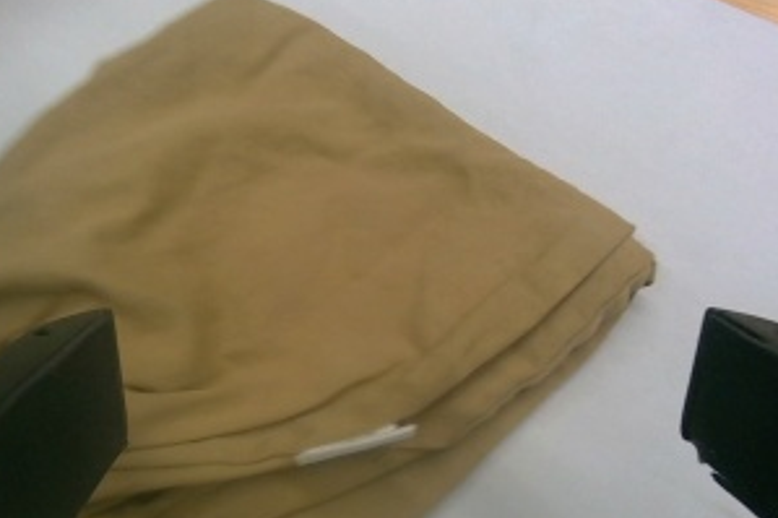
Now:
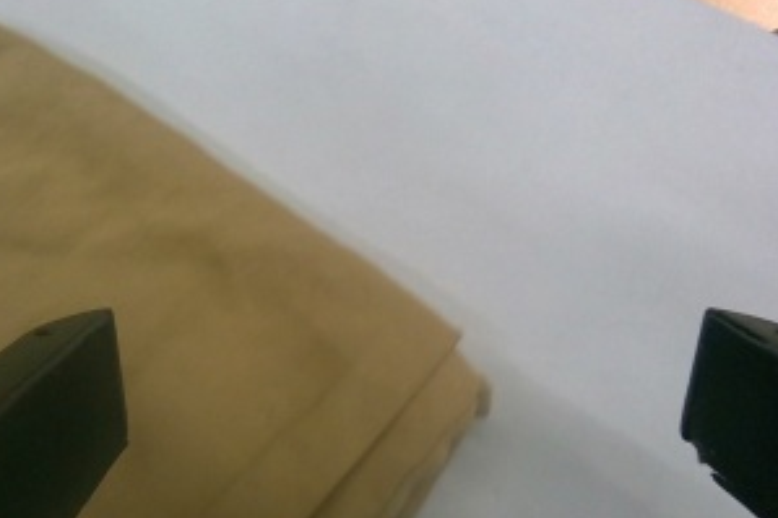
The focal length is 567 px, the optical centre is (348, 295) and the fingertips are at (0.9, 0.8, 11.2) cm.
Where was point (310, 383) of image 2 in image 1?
[531, 247]
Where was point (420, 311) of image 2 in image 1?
[607, 210]
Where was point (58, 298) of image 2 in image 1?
[346, 187]
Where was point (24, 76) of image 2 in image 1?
[322, 47]
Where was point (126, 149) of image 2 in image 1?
[390, 99]
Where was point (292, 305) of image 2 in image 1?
[515, 202]
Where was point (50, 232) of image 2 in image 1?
[341, 146]
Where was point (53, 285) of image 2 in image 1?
[344, 178]
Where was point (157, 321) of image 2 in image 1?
[417, 207]
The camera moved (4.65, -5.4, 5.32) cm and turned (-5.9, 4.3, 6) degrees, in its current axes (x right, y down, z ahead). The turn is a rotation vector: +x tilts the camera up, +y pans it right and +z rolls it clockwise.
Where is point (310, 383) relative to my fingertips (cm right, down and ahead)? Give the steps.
Same point in image 1: (531, 247)
Lens distortion: small
Without the rotation = (531, 247) rotated by (5.9, -4.3, -6) degrees = (479, 172)
Shift in y = 172 - 383 = -211 px
Pixels from centre = 172 - 295 = -123 px
Depth = (focal length · move down - pixels from centre · move ahead) / shift = (567 · (-5.4) - (-123) · 5.32) / (-211) = (-3061.8 - (-654.36)) / (-211) = -2407.44 / (-211) = 11.4 cm
Right of the camera = (x - centre x) · depth / focal length = (310 - 348) · 11.4 / 567 = -0.8 cm
Down from the camera = (y - centre y) · depth / focal length = (383 - 295) · 11.4 / 567 = 1.8 cm
Offset = (right, down, depth) - fingertips = (-0.8, 1.8, 11.4) - (0.9, 0.8, 11.2) = (-1.7, 1.0, 0.2) cm
Is that point where the fingertips would close? yes
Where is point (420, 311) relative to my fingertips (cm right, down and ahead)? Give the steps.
Same point in image 1: (607, 210)
Lens distortion: small
Without the rotation = (607, 210) rotated by (5.9, -4.3, -6) degrees = (549, 128)
Shift in y = 128 - 311 = -183 px
Pixels from centre = 128 - 295 = -167 px
Depth = (focal length · move down - pixels from centre · move ahead) / shift = (567 · (-5.4) - (-167) · 5.32) / (-183) = (-3061.8 - (-888.44)) / (-183) = -2173.36 / (-183) = 11.9 cm
Right of the camera = (x - centre x) · depth / focal length = (420 - 348) · 11.9 / 567 = 1.5 cm
Down from the camera = (y - centre y) · depth / focal length = (311 - 295) · 11.9 / 567 = 0.3 cm
Offset = (right, down, depth) - fingertips = (1.5, 0.3, 11.9) - (0.9, 0.8, 11.2) = (0.6, -0.5, 0.7) cm
Is that point where the fingertips would close? maybe
